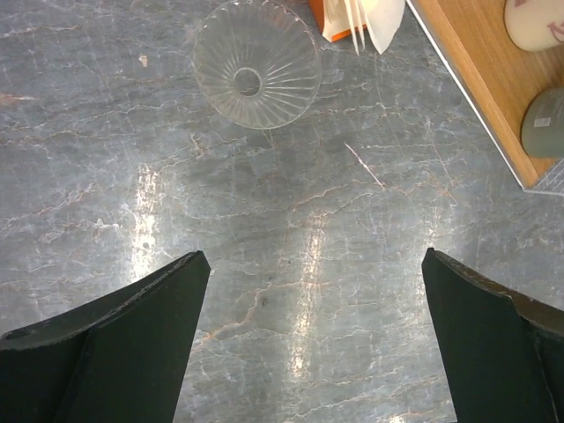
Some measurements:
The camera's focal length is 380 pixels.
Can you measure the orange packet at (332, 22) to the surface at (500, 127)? 9.0 inches
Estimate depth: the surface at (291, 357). 16.3 inches
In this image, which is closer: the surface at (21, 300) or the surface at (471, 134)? The surface at (21, 300)
